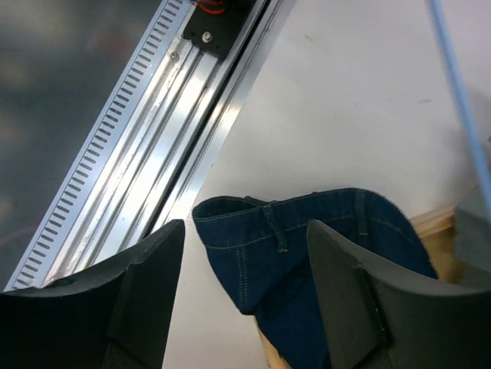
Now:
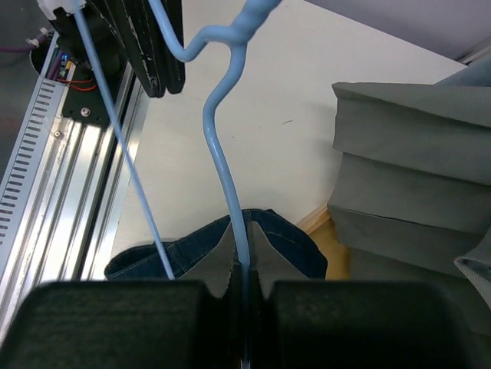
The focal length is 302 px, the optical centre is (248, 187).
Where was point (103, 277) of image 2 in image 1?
[184, 219]
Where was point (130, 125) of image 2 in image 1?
[246, 65]
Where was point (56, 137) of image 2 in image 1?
[171, 58]
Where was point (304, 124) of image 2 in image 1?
[444, 109]
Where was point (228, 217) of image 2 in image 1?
[336, 192]
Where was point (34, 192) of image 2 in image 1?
[137, 112]
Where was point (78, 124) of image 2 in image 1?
[196, 50]
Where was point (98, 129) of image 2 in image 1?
[215, 59]
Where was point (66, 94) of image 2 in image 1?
[192, 13]
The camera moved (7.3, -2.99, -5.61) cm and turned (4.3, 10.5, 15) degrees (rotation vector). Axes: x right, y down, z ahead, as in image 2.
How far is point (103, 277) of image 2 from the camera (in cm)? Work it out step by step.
Match in image 1: (184, 219)
Lens distortion: small
With the camera's turn undone = (184, 219) rotated by (-4.3, -10.5, -15) degrees = (137, 269)
Parallax in x = 137 - 103 = 34 px
Pixels from centre = 137 - 248 = -111 px
Depth = (focal length * move right - pixels from centre * move ahead) / parallax = (302 * 7.3 - (-111) * (-5.61)) / 34 = (2204.6 - 622.71) / 34 = 1581.89 / 34 = 46.5 cm
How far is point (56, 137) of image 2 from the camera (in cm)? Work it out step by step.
Match in image 1: (171, 58)
Lens distortion: small
With the camera's turn undone = (171, 58) rotated by (-4.3, -10.5, -15) degrees = (82, 108)
Parallax in y = 108 - 137 = -29 px
Pixels from centre = 108 - 187 = -79 px
Depth = (focal length * move down - pixels from centre * move ahead) / parallax = (302 * (-2.99) - (-79) * (-5.61)) / (-29) = (-902.98 - 443.19) / (-29) = -1346.17 / (-29) = 46.4 cm
